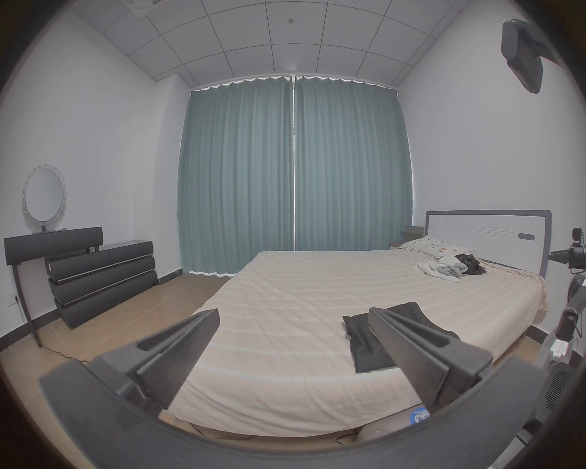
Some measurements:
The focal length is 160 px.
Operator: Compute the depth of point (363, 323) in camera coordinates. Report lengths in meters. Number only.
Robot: 0.411
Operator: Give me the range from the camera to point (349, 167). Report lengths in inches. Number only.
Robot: 74.0
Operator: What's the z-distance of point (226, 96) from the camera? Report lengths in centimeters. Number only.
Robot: 176.6
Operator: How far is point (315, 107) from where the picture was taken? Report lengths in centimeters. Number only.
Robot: 179.7
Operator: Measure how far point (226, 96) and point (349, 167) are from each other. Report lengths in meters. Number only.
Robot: 2.070
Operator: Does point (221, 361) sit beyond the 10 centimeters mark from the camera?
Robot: yes
